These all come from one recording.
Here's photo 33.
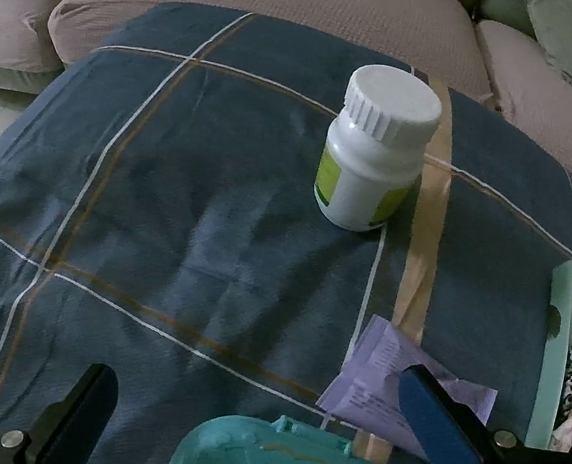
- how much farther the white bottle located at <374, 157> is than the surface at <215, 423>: 71 millimeters
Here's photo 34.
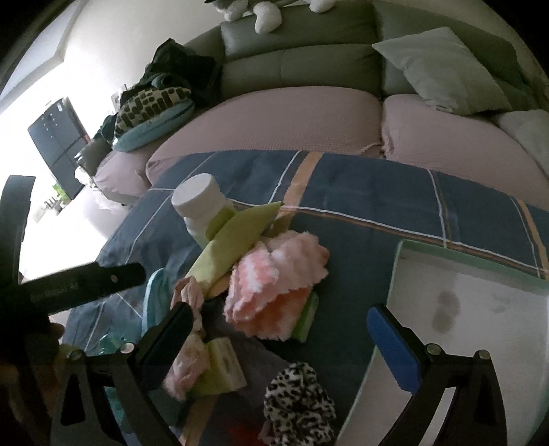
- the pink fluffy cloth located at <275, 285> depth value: 142 millimeters
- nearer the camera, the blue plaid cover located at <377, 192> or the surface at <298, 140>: the blue plaid cover located at <377, 192>
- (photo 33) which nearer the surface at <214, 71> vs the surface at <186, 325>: the surface at <186, 325>
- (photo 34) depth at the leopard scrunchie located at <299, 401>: 118 millimeters
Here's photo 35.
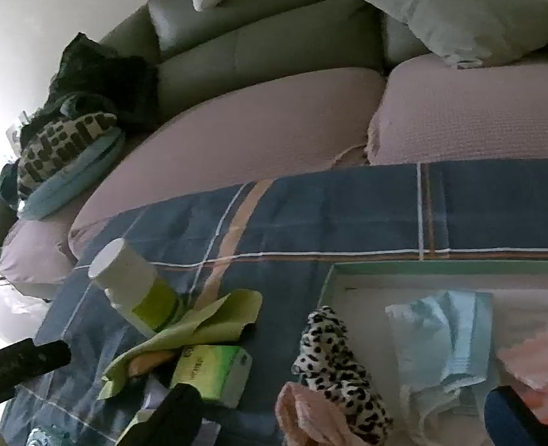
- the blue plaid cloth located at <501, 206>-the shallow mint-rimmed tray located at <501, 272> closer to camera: the shallow mint-rimmed tray
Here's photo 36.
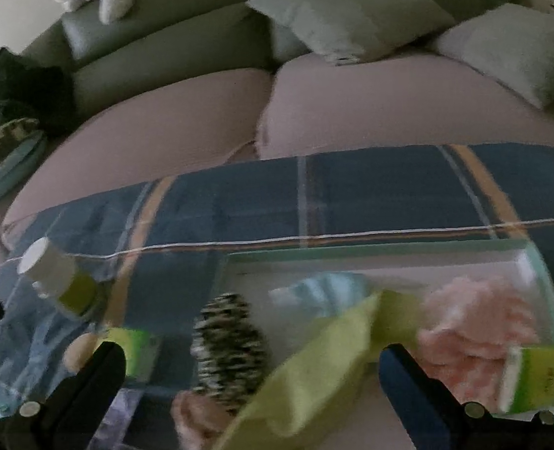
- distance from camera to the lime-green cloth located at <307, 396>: 163 millimeters
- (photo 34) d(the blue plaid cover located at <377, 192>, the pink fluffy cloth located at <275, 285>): 198 millimeters
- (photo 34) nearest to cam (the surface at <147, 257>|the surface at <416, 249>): the surface at <416, 249>
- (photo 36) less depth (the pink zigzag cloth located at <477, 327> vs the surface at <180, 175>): the pink zigzag cloth located at <477, 327>
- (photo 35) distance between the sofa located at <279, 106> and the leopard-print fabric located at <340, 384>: 632 millimeters
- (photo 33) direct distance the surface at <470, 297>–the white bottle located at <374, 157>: 127 millimeters
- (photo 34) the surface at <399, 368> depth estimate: 65 millimeters
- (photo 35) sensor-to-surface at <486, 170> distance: 322 millimeters
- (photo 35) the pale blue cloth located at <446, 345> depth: 175 millimeters
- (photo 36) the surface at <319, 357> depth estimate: 178 millimeters
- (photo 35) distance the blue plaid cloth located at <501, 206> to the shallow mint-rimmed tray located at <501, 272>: 100 millimeters
